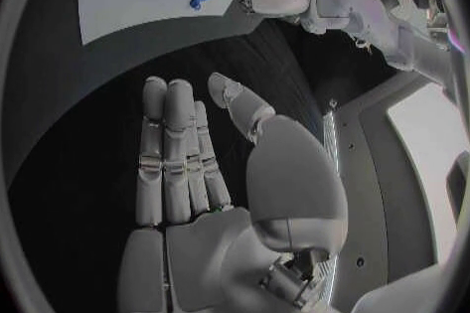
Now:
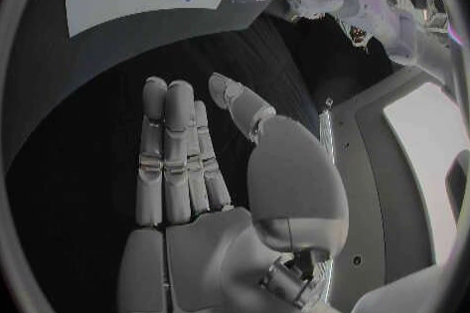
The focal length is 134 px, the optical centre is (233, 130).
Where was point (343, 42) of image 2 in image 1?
[346, 42]
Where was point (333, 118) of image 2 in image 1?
[337, 120]
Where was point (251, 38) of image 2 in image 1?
[256, 41]
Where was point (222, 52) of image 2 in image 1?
[226, 55]
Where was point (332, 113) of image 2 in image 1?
[336, 115]
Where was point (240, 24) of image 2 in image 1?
[246, 28]
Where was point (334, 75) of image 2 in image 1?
[337, 76]
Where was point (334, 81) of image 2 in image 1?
[337, 83]
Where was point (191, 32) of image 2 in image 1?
[198, 38]
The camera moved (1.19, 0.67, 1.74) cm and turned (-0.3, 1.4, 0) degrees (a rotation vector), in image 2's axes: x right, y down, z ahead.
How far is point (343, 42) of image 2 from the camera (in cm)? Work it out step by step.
Match in image 1: (346, 42)
Lens distortion: too large to triangulate
Depth by eye ≈ 146.3 cm
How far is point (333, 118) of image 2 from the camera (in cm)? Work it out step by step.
Match in image 1: (337, 120)
Lens distortion: too large to triangulate
Depth by eye ≈ 206.3 cm
